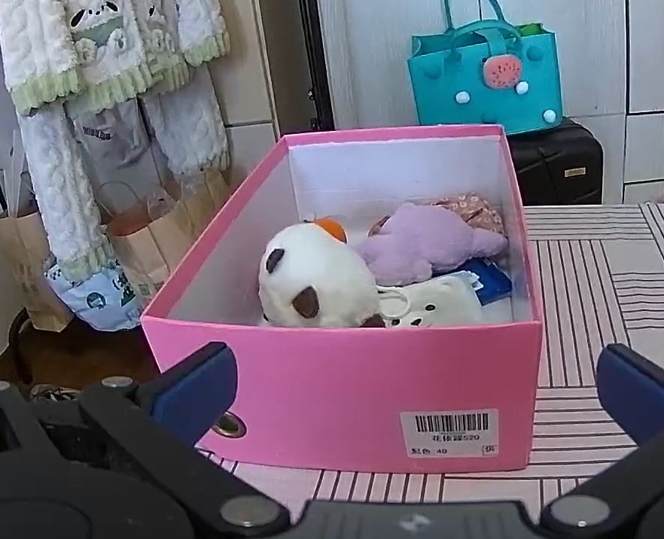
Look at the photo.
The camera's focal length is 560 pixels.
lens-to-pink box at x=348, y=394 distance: 27.5 cm
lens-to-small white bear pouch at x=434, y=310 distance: 38.1 cm
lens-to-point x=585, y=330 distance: 38.3 cm
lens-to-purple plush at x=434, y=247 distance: 42.2 cm
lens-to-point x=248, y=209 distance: 42.8 cm
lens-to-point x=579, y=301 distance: 41.2 cm
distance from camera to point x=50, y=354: 155.0 cm
